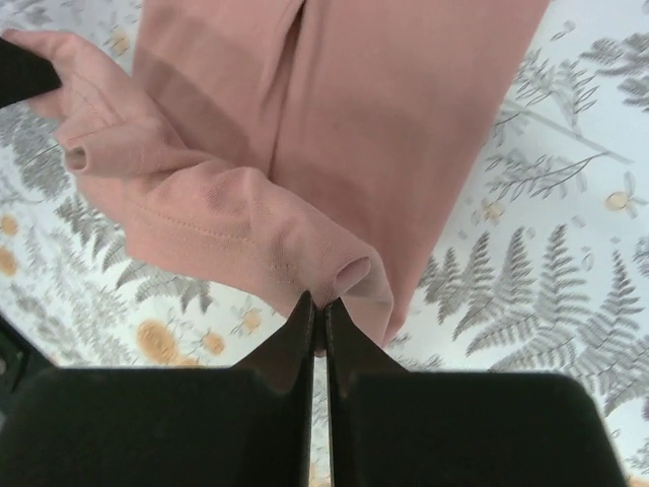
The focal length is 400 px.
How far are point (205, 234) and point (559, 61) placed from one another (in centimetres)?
18.3

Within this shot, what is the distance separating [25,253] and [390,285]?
0.330 metres

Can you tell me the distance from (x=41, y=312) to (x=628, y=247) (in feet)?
1.501

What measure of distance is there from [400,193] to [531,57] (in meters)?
0.091

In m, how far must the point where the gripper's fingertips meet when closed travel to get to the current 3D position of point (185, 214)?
0.071

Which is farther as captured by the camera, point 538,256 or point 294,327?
point 538,256

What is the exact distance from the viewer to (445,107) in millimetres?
205

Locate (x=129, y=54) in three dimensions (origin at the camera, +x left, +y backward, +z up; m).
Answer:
(0.131, -0.264, 0.130)

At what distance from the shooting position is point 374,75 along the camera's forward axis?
21.2 centimetres

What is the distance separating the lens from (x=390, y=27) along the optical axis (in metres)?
0.204

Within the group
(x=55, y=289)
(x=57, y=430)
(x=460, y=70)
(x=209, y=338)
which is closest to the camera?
(x=57, y=430)

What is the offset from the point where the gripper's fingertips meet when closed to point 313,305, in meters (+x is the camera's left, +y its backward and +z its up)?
(0.002, 0.022, 0.001)

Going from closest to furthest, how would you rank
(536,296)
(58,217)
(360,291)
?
1. (360,291)
2. (536,296)
3. (58,217)

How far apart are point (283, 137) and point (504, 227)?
0.136 metres

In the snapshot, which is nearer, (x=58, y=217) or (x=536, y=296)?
(x=536, y=296)

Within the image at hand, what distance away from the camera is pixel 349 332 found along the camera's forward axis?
102 millimetres

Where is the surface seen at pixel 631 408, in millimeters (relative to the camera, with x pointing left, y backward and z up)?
(-170, -219, -89)

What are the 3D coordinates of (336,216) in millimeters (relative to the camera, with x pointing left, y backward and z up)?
(-7, -239, 19)

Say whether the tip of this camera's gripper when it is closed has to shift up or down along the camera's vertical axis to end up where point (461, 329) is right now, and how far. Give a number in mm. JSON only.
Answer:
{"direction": "down", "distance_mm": 30}

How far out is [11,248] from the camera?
359mm

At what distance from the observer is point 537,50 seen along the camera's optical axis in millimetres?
189

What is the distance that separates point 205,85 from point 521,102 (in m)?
0.183

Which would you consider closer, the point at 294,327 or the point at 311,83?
the point at 294,327

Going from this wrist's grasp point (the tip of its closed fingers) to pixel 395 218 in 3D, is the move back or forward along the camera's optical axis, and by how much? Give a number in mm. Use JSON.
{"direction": "forward", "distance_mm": 79}

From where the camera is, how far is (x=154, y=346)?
1.084 ft

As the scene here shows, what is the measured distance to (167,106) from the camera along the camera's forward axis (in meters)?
0.259

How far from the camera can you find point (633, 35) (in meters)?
0.176
